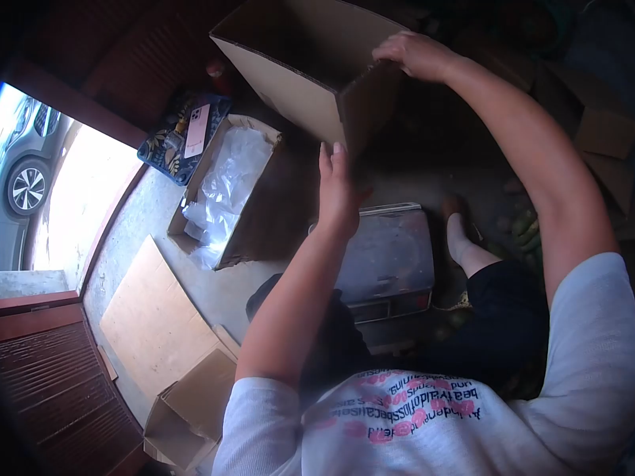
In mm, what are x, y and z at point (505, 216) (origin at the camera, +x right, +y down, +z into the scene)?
(618, -74, 633)

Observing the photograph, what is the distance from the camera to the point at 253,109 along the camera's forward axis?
2.557 ft

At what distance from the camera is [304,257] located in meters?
0.287

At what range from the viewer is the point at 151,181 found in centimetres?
83.4

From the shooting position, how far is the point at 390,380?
0.279 meters

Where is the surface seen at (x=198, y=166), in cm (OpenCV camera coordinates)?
(-30.1, -17.4, 54.1)

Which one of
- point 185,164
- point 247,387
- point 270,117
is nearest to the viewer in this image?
point 247,387

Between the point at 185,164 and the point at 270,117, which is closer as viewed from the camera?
the point at 185,164

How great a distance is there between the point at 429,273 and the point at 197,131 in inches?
30.23

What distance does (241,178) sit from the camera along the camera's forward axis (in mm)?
493

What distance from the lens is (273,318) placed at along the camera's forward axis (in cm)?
27.1

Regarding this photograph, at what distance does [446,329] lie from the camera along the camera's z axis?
63.7 cm

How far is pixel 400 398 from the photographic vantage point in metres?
0.234

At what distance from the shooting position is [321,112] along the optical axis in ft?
1.717

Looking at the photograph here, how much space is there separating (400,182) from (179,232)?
0.657 metres

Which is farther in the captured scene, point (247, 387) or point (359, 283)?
point (359, 283)

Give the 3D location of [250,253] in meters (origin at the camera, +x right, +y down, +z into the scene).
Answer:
(-0.199, 0.045, 0.706)

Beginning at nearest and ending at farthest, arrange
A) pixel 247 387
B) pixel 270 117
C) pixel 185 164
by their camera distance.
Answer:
pixel 247 387 → pixel 185 164 → pixel 270 117

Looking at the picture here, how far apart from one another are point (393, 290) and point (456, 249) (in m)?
0.215

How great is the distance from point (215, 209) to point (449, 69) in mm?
559

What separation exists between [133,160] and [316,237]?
1.038 m

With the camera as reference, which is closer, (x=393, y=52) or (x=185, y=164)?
(x=393, y=52)

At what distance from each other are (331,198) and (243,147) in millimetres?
372
